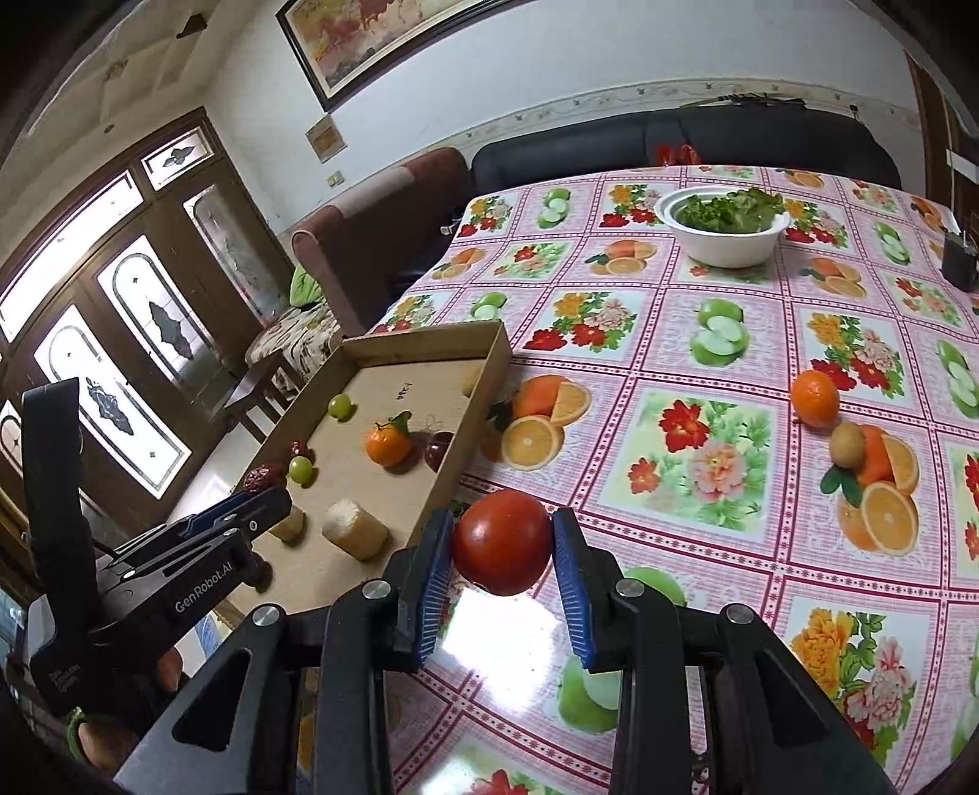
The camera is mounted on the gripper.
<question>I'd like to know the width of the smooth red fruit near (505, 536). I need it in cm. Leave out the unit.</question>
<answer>3</answer>
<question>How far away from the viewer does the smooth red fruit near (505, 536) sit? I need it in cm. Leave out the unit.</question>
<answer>11</answer>
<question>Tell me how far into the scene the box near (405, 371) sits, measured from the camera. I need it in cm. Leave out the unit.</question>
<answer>37</answer>
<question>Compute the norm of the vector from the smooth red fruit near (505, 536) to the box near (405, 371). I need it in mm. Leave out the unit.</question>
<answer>293</answer>
